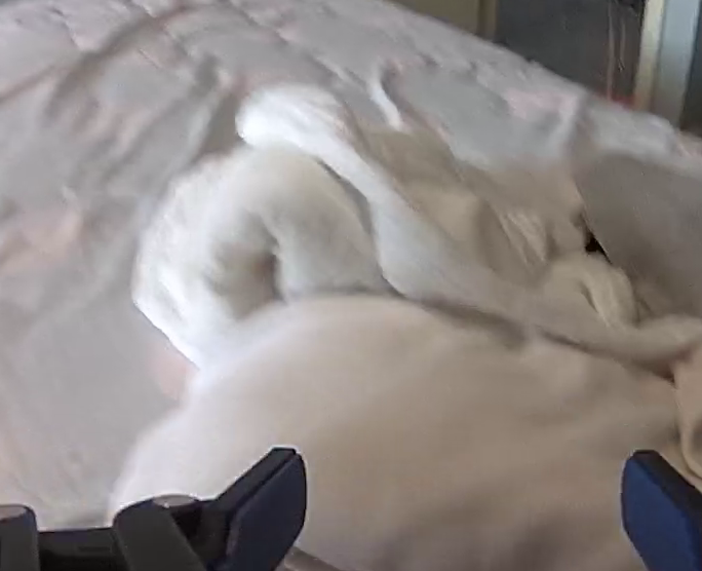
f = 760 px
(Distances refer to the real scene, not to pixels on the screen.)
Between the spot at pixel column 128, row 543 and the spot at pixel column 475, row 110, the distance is 24.0 inches.
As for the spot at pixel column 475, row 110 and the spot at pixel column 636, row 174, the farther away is the spot at pixel column 475, row 110.
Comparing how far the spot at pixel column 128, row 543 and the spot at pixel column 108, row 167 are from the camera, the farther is the spot at pixel column 108, row 167.
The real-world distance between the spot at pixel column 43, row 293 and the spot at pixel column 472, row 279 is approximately 10.7 inches.
